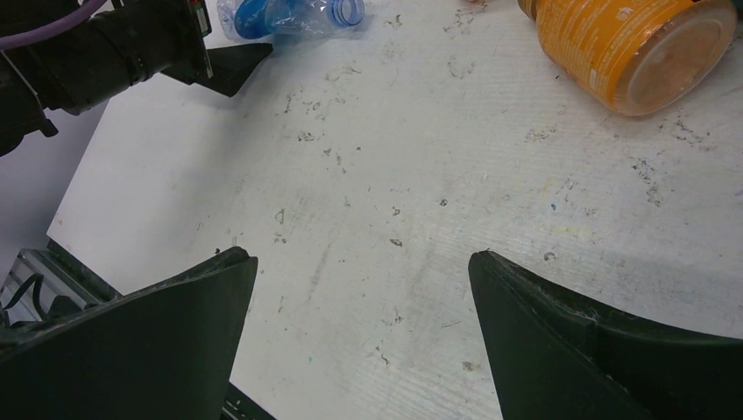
To drag the small orange bottle at (638, 48) away from the blue-labelled bottle at (254, 19), should I pull it leftward in the picture?

no

Suppose a sound pulse were emitted from the camera. Which would it hit sooner, the blue-labelled bottle at (254, 19) or the small orange bottle at (638, 48)?

the small orange bottle

Someone told to hand over the left one of the blue-labelled bottle at (254, 19) and the small orange bottle at (638, 48), as seen in this photo, gives the blue-labelled bottle at (254, 19). Was that wrong?

no

Suppose the lens is sharp at the distance of the small orange bottle at (638, 48). Is the blue-labelled bottle at (254, 19) blurry from being behind the focus or in front of the focus?

behind the focus

